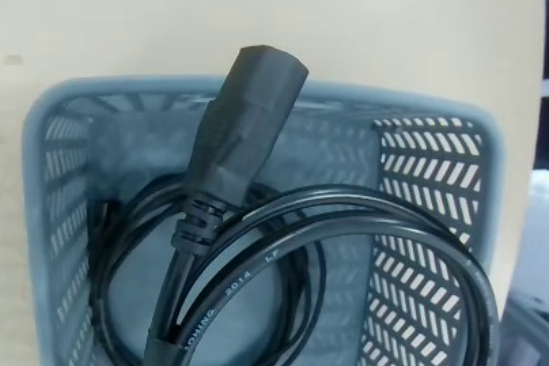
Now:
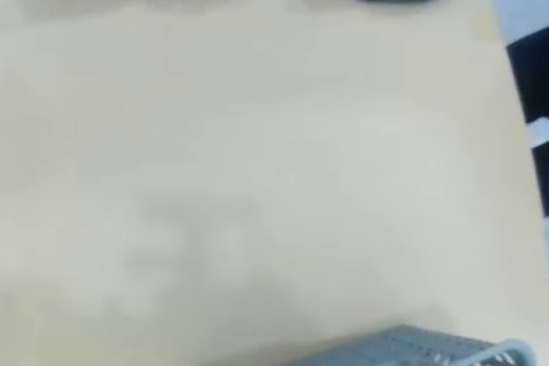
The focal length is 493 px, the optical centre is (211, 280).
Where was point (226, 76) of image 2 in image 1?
out of view
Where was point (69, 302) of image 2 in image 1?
out of view
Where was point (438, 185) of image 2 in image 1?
out of view
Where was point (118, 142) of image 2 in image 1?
out of view
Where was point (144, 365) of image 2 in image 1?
[64, 62]
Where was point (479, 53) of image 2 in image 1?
out of view
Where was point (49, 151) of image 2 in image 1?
out of view
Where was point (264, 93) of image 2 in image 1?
out of view
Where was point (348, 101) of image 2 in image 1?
out of view
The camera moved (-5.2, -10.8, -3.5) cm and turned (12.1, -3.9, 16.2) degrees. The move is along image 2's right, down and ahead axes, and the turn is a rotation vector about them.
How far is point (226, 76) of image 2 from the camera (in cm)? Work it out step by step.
In image 1: out of view, so can't triangulate
Depth ≈ 33.8 cm
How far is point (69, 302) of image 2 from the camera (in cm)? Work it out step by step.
In image 1: out of view, so can't triangulate
Depth ≈ 33.7 cm
